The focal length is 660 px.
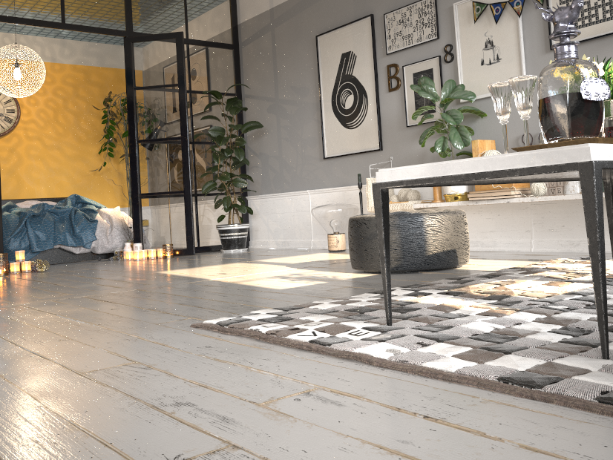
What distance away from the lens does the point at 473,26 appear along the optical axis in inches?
194

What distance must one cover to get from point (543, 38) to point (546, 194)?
3.59 feet

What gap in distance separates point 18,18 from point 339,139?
128 inches

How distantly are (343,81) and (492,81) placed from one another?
1696mm

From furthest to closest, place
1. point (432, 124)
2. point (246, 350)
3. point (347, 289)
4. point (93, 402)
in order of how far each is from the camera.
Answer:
point (432, 124) > point (347, 289) > point (246, 350) > point (93, 402)

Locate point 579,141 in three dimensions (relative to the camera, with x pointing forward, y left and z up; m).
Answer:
(1.58, -0.67, 0.22)

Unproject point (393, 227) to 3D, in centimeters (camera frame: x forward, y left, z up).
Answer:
(372, -49, 2)

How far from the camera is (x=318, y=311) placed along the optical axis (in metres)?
2.41

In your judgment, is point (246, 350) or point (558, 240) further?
point (558, 240)

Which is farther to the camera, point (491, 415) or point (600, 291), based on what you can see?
point (600, 291)

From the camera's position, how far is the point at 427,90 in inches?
187

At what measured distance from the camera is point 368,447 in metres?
1.11

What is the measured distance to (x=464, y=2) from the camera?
497 centimetres

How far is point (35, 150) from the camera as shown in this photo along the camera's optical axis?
8752 millimetres

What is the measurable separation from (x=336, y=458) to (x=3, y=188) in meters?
8.49

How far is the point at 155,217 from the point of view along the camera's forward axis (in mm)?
6784

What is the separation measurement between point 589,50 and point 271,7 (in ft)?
12.4

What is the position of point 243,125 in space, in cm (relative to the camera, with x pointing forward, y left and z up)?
(691, 67, 111)

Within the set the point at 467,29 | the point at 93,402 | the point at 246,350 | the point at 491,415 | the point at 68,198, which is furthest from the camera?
the point at 68,198

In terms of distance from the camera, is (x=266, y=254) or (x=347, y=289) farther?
(x=266, y=254)

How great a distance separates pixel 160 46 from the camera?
671 centimetres

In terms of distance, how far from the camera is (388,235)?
80.7 inches

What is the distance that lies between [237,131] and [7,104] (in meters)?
3.26
